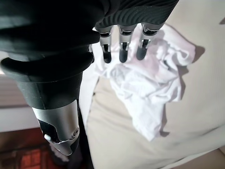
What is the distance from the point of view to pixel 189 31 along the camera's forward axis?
0.704 feet

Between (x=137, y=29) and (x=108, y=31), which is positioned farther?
(x=137, y=29)

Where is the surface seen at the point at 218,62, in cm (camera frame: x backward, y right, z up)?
(-19.2, 19.2, 4.9)

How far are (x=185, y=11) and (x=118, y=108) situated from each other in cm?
32.3

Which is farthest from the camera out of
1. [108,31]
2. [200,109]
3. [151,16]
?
[200,109]

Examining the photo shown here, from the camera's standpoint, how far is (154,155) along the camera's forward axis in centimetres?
35.5

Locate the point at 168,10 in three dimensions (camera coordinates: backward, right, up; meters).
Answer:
(-0.079, 0.044, 0.057)

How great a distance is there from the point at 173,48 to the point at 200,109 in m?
0.14

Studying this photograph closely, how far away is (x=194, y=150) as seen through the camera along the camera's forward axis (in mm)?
303

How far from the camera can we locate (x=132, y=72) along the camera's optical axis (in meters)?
0.27

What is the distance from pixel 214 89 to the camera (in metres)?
0.21

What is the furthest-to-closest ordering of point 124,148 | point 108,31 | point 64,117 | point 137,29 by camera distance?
1. point 124,148
2. point 137,29
3. point 108,31
4. point 64,117

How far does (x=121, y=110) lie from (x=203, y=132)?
0.750 ft

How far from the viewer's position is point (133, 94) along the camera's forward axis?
308 millimetres

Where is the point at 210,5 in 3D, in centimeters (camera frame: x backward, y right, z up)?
(-18.5, 17.6, 14.6)

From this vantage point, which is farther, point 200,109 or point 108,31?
point 200,109

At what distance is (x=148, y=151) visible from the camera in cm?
35.9

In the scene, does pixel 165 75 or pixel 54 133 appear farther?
pixel 165 75

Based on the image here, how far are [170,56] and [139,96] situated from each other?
116 millimetres

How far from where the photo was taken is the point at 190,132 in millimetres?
258

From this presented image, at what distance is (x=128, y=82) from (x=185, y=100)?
0.438 feet

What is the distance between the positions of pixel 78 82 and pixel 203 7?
0.887ft

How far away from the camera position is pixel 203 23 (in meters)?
0.20
